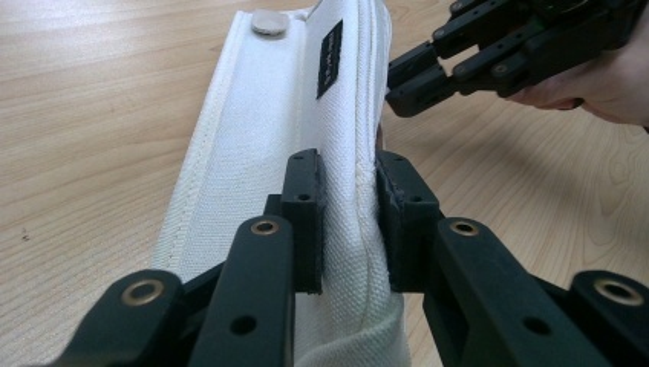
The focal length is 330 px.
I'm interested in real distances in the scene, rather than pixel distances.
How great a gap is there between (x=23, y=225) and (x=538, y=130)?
1.276ft

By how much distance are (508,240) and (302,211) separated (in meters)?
0.198

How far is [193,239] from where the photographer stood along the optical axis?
156 millimetres

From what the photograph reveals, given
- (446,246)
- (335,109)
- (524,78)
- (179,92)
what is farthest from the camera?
(179,92)

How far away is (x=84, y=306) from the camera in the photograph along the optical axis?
0.134 metres

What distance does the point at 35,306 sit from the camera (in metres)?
0.129

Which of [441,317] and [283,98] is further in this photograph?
[283,98]

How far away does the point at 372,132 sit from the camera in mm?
115

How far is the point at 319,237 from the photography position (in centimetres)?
8.6

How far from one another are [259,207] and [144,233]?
0.055m

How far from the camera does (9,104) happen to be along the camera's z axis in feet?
0.559

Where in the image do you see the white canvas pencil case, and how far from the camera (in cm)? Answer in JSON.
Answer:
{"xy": [342, 152], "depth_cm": 10.7}

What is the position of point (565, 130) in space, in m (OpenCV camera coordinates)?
(0.248, -0.055, 0.340)

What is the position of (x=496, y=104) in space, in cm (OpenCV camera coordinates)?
(16.8, -7.7, 32.3)

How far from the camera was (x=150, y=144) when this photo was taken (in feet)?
0.598

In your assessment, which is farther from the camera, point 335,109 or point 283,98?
point 283,98

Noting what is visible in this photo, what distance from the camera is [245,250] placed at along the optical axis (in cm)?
6.8

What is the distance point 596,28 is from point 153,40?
26.0 centimetres
